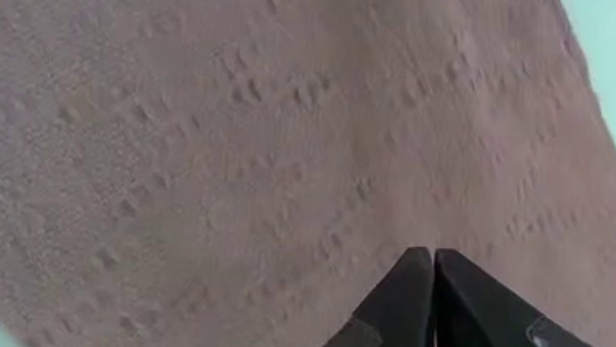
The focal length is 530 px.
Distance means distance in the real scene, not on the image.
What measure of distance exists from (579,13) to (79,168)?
0.20 metres

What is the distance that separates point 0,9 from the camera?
0.504 feet

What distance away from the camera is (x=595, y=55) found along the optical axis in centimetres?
22.2

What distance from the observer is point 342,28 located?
17.7 centimetres

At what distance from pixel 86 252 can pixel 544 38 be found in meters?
0.19

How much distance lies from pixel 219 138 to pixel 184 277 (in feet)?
0.15

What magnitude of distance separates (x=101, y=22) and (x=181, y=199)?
0.182 ft

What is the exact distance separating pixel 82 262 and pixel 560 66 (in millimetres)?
194

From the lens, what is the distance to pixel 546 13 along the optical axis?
21.1cm

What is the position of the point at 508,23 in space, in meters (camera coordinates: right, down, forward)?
(0.080, -0.060, 0.204)

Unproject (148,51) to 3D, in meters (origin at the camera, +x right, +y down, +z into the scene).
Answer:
(-0.046, -0.035, 0.163)

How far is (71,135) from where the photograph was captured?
0.527 feet

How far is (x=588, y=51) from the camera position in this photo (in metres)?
0.22

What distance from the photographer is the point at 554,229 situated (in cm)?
22.2

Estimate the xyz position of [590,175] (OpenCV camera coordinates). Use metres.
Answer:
(0.129, 0.001, 0.227)

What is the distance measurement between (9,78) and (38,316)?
0.220ft

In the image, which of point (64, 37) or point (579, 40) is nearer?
point (64, 37)

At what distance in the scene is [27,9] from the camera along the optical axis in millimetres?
156

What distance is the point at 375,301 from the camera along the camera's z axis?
3.13 inches

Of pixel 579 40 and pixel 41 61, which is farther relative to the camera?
pixel 579 40
